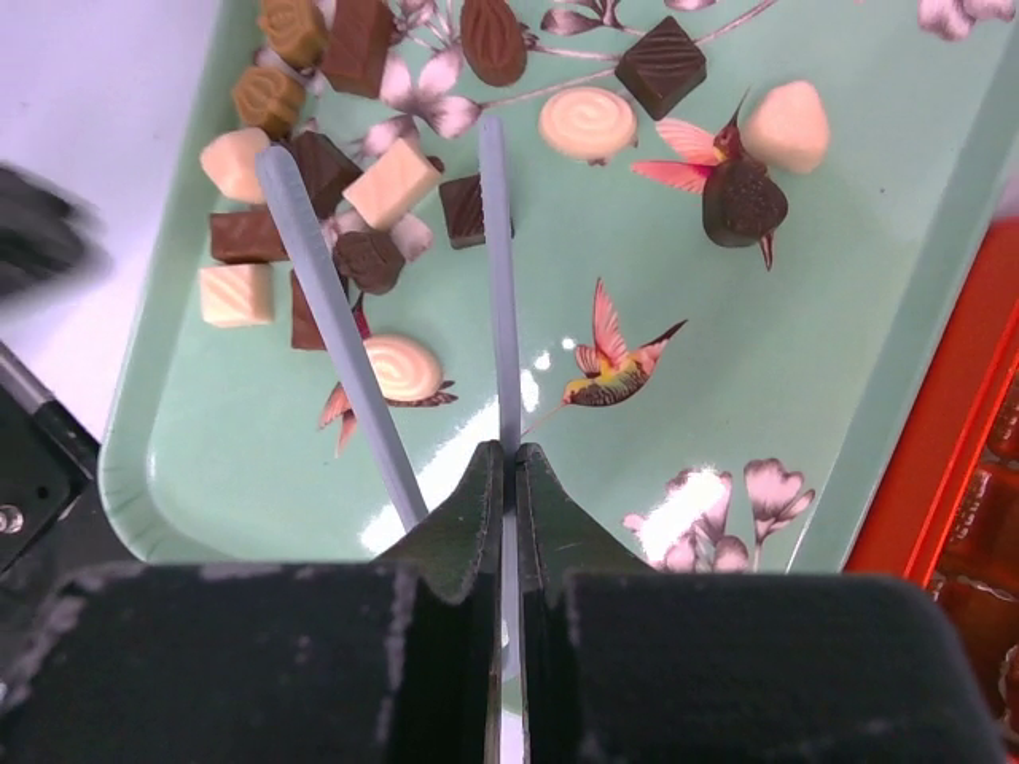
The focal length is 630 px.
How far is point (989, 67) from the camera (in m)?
0.23
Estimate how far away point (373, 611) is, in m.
0.03
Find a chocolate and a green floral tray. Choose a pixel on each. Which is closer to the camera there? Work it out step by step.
Chocolate: pixel (663, 67), depth: about 23.1 cm
Green floral tray: pixel (741, 454), depth: about 25.4 cm
Depths: 23.1 < 25.4
Answer: chocolate
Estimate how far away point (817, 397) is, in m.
0.25
